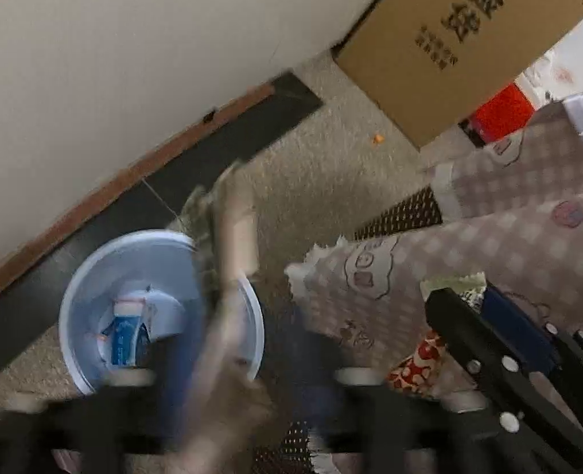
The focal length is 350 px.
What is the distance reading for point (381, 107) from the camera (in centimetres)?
114.1

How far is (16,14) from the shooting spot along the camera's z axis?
0.171m

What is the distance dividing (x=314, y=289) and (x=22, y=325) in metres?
0.527

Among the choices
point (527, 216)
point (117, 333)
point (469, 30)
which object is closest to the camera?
point (527, 216)

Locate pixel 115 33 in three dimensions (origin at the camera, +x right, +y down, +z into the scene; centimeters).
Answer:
(-18.0, -21.7, 29.6)

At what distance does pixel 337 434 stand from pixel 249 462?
2.212 ft

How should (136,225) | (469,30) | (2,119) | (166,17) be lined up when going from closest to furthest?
(2,119) < (166,17) < (136,225) < (469,30)

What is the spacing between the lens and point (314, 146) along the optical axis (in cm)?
93.5

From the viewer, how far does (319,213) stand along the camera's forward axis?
866mm

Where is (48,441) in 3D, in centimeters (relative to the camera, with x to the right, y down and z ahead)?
(-5.4, 4.9, 5.7)

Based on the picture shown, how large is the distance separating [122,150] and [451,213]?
52.2 cm

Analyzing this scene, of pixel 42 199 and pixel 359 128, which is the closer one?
pixel 42 199

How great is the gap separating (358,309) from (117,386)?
12.60 inches

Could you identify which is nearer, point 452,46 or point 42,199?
point 42,199

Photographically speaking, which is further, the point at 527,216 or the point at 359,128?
the point at 359,128

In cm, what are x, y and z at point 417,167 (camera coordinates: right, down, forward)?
(42.7, -22.4, 112.0)

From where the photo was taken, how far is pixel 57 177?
430mm

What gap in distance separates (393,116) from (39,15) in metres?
1.112

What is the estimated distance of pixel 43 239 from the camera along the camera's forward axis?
54.7 cm

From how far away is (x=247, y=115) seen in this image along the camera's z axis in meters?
0.869

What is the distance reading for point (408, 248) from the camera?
29.6 cm

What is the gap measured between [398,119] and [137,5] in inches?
39.52

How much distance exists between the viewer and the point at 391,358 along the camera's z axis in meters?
0.411
